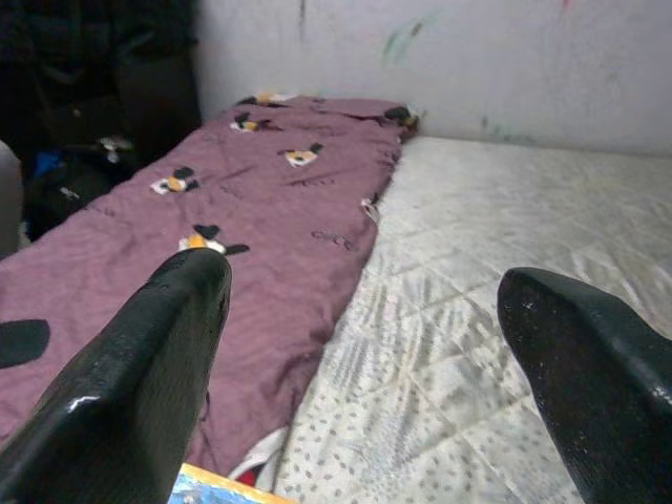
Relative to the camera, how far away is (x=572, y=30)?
1.079m

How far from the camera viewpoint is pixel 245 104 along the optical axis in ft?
4.287

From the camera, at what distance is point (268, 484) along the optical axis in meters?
0.412

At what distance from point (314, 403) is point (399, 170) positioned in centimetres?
70.6

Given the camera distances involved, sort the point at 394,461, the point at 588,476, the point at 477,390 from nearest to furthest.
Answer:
1. the point at 588,476
2. the point at 394,461
3. the point at 477,390

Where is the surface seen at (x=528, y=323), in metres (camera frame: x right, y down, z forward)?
(0.039, 0.015, 0.088)

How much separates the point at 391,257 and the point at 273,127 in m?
0.644

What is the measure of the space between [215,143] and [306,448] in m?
0.880

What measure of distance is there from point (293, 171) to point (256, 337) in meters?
0.530

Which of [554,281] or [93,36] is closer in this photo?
[554,281]

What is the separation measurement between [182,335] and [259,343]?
0.481m

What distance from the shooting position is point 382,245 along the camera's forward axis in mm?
780

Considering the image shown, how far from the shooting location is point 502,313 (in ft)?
0.331

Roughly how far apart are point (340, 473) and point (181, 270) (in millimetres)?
411

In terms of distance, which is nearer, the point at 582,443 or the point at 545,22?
the point at 582,443

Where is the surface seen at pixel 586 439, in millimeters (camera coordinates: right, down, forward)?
(41, 31, 70)

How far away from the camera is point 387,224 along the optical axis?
2.775 feet

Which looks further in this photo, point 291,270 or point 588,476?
point 291,270

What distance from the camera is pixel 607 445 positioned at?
65 mm

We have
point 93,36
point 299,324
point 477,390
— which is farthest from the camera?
point 93,36

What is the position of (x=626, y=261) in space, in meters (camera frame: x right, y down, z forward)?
(0.506, 0.014, 0.743)

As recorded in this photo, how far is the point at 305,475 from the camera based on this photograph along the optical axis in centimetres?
43.0

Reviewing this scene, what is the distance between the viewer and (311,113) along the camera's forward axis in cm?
123.8
